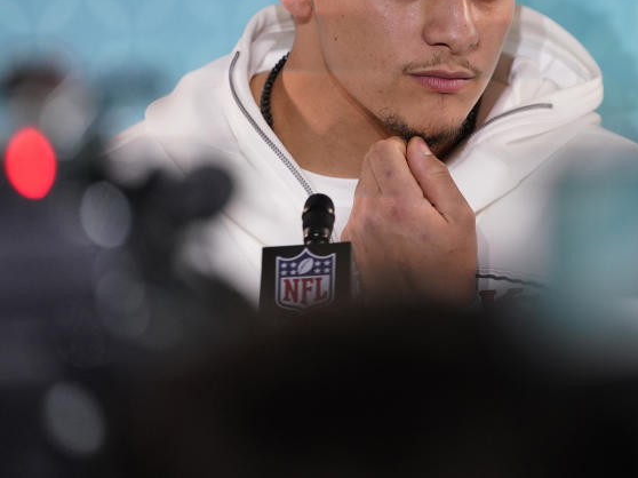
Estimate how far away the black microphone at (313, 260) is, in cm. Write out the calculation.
Edges: (310, 194), (310, 310)
Physical size across the line of sight ≈ 8.3 cm
Apparent size = 310 − 194 = 116 px
Focal length ≈ 8070 px
Distance from the camera = focal length × physical size / apparent size = 8070 × 8.3 / 116 = 577.4 cm
